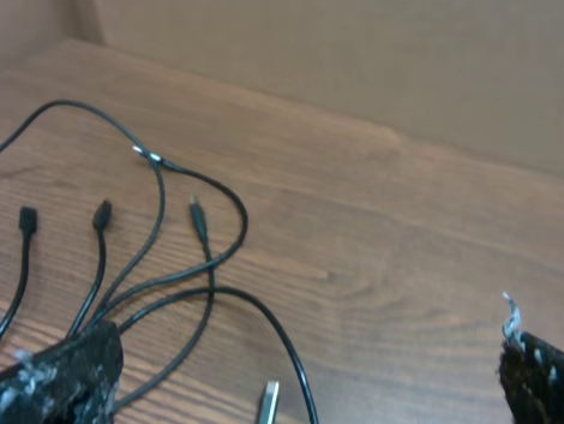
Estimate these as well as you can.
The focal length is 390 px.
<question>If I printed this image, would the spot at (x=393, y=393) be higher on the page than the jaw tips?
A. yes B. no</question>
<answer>B.</answer>
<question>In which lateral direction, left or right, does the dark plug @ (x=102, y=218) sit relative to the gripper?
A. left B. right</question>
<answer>A.</answer>
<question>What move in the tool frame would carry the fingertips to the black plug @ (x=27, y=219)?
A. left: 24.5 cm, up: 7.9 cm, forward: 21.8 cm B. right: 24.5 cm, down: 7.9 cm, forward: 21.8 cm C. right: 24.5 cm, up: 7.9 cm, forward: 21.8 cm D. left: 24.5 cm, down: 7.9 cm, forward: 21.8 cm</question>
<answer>D.</answer>
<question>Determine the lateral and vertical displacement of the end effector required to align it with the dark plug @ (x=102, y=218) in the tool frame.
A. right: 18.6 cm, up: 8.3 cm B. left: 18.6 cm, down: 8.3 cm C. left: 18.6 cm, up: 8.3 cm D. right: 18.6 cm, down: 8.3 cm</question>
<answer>B.</answer>
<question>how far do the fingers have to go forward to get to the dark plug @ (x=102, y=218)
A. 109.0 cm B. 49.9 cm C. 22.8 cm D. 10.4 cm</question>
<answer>C.</answer>
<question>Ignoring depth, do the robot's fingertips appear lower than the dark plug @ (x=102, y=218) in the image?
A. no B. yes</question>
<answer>B.</answer>
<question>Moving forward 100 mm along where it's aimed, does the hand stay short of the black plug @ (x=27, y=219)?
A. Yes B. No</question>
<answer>A.</answer>
